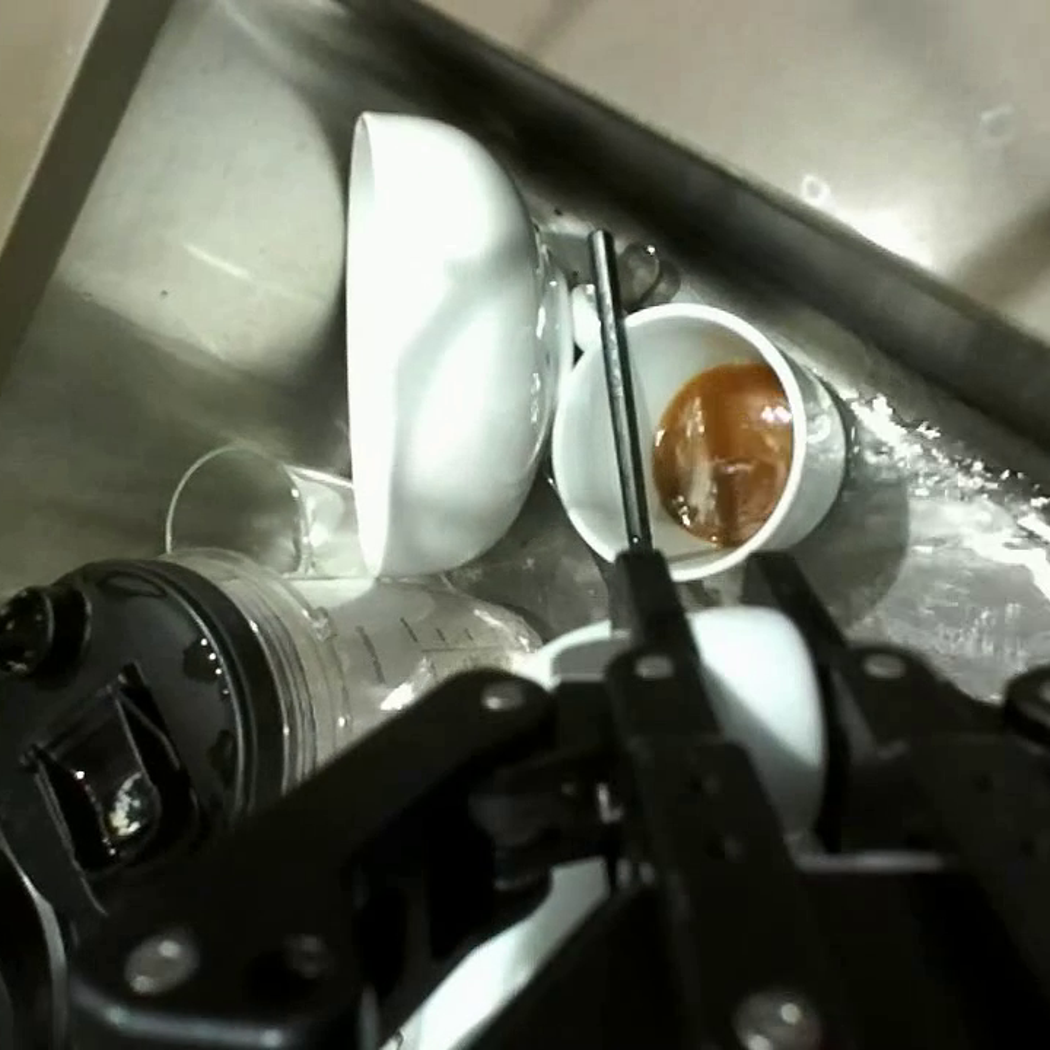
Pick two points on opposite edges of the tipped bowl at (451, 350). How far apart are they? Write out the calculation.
Physical size ≈ 14.1 cm
Edge pixels: (453, 129), (453, 568)
Apparent size = 568 − 129 = 439 px
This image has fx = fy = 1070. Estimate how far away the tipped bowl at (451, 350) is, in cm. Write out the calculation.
Depth = focal length × physical size ÷ apparent size = 1070 × 14.1 ÷ 439 = 34.4 cm
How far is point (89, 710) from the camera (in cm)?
27.6
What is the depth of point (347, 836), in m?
0.098
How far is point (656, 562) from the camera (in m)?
0.163
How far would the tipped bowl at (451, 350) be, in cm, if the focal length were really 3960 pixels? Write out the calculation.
Depth = focal length × physical size ÷ apparent size = 3960 × 14.1 ÷ 439 = 127.2 cm
